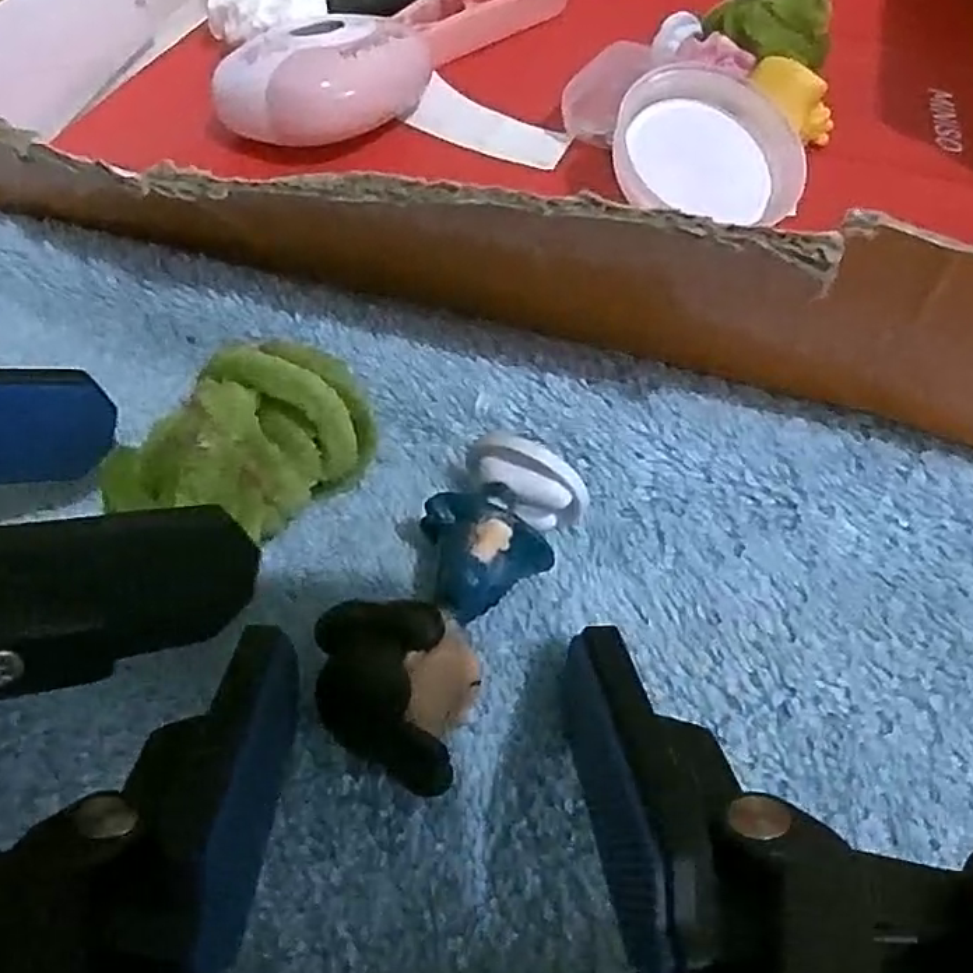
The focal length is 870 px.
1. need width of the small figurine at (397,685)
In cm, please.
The small figurine at (397,685) has a width of 2.2 cm.
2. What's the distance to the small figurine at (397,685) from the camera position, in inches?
Relative to the camera, the small figurine at (397,685) sits at a depth of 4.4 in.
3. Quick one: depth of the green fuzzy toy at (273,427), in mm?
Relative to the camera, the green fuzzy toy at (273,427) sits at a depth of 136 mm.
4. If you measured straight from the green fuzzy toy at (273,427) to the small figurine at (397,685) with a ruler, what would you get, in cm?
The Euclidean distance from the green fuzzy toy at (273,427) to the small figurine at (397,685) measures 4.7 cm.
